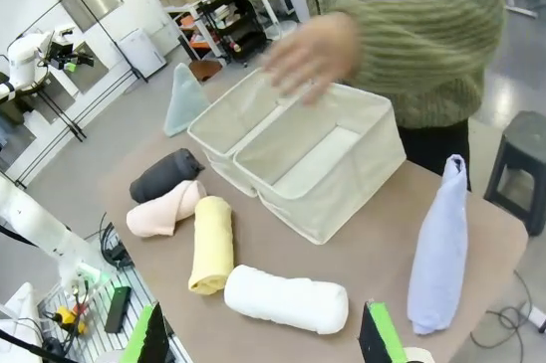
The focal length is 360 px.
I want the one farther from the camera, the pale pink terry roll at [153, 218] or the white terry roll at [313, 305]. the pale pink terry roll
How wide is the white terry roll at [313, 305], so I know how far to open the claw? approximately 7.5cm
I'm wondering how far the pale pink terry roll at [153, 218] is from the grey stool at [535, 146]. approximately 134.7cm
